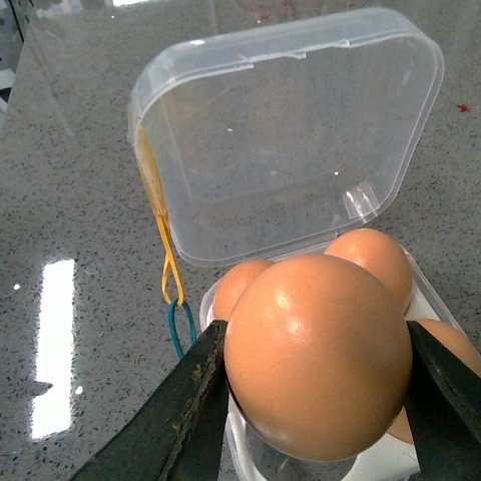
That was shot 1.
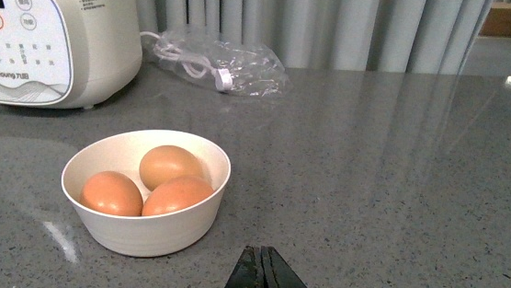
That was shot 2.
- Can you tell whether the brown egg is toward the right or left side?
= left
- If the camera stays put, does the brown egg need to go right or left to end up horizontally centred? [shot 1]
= left
